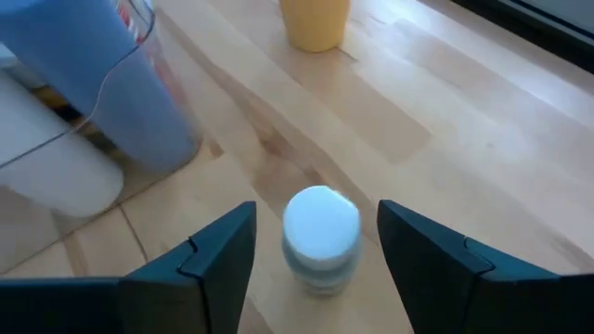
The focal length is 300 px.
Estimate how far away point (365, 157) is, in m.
0.225
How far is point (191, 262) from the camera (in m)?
0.062
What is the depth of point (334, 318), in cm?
17.5
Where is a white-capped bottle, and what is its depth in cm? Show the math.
Pixel: (320, 237)
Endpoints: (282, 237), (363, 237)
Size in pixels = 363 − 282 = 81 px
Physical size ≈ 2.7 cm
Depth = focal length × physical size ÷ size in pixels = 300 × 2.7 ÷ 81 = 10.0 cm
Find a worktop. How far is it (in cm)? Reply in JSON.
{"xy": [445, 111], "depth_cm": 23.8}
